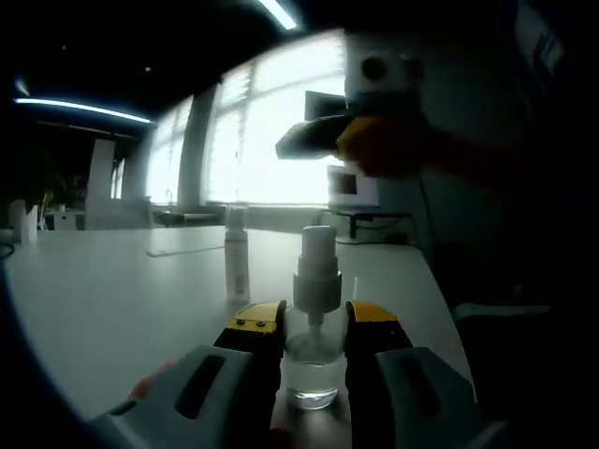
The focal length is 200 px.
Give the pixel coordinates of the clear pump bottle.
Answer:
[314, 359]

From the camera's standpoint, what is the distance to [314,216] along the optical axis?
4.976 ft

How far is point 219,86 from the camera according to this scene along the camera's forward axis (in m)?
2.19

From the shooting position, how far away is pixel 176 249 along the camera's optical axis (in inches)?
18.50

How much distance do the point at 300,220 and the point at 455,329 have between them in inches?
57.10

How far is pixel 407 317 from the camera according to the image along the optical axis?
175 millimetres

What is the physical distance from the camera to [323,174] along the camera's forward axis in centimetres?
149.5

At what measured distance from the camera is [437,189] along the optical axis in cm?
94.4

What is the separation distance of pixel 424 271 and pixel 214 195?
2133mm

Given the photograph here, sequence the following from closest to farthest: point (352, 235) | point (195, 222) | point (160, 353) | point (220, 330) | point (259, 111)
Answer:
point (160, 353)
point (220, 330)
point (352, 235)
point (195, 222)
point (259, 111)

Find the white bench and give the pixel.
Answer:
[112, 290]

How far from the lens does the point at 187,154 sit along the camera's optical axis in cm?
233.9

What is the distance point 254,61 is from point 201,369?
2827 millimetres

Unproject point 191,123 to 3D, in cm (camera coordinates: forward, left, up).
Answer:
(238.2, 169.7, 136.6)

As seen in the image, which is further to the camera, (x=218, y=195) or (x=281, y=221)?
(x=218, y=195)

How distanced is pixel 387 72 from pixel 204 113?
286.7 cm

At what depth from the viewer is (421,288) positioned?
25.3 cm

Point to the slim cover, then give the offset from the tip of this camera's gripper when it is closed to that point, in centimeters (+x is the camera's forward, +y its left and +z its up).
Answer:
[237, 257], offset (10.0, 7.9, 0.1)

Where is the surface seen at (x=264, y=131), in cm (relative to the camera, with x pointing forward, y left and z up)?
(175.5, 39.2, 80.5)

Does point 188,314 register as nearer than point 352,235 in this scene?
Yes
